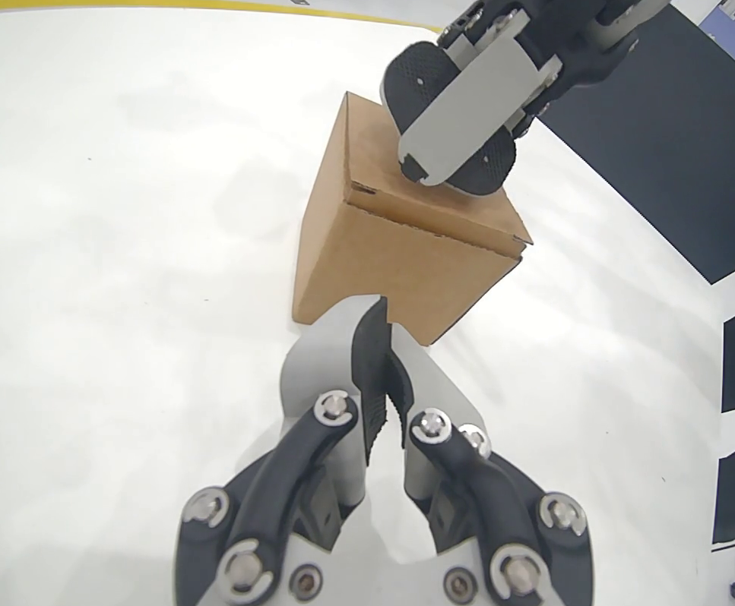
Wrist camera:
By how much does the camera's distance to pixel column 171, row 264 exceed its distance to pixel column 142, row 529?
6.4 cm.
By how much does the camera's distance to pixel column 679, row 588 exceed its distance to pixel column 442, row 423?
10.0 cm.
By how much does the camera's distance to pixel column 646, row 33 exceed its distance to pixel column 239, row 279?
60.9 cm.
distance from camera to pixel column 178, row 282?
17.6 cm.
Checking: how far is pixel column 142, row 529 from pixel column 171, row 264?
11.6 cm.
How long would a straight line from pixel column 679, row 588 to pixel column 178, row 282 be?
32.8 cm.
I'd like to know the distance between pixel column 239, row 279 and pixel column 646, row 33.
111.8 cm.
